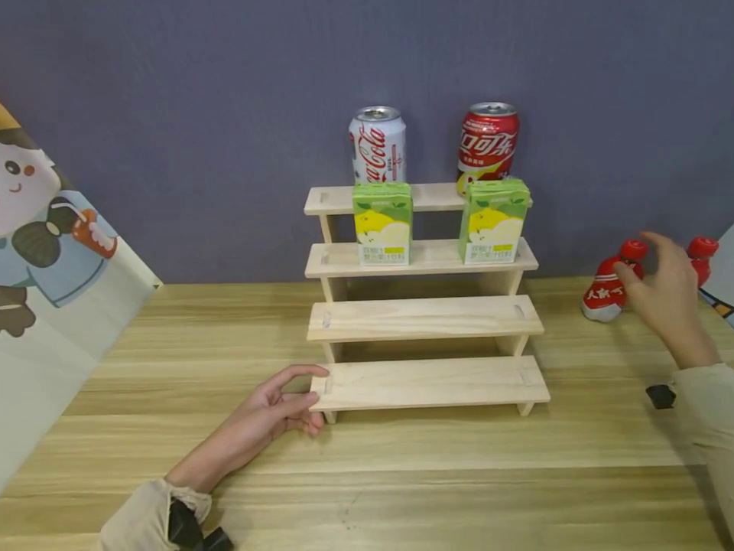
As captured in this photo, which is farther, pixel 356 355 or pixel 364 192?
pixel 356 355

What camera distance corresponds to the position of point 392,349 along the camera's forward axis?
55.8cm

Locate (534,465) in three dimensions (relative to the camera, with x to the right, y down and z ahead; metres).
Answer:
(0.195, 0.247, 0.401)

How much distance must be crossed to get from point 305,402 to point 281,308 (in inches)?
9.73

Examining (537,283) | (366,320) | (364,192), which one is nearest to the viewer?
(364,192)

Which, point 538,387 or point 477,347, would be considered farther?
point 477,347

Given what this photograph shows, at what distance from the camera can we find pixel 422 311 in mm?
456

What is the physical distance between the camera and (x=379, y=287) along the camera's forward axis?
67.8 cm

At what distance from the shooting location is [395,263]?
445 mm

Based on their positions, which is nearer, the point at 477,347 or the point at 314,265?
the point at 314,265

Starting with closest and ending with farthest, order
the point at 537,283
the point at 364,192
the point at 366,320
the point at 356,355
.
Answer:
the point at 364,192 < the point at 366,320 < the point at 356,355 < the point at 537,283

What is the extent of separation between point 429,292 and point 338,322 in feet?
0.870

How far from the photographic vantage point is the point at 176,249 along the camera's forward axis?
645mm

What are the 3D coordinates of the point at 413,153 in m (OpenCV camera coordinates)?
(0.061, -0.177, 0.462)

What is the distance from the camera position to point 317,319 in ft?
1.542

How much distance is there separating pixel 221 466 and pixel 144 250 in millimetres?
440

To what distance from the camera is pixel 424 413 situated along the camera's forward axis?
1.506 feet

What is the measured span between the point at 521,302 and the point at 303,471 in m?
0.355

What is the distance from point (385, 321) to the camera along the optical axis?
0.451 metres

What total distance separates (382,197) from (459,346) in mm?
308

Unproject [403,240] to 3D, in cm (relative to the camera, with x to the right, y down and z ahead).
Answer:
(4.3, -4.6, 42.0)

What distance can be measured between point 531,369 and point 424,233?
11.03 inches

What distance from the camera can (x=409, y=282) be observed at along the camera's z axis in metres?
0.691
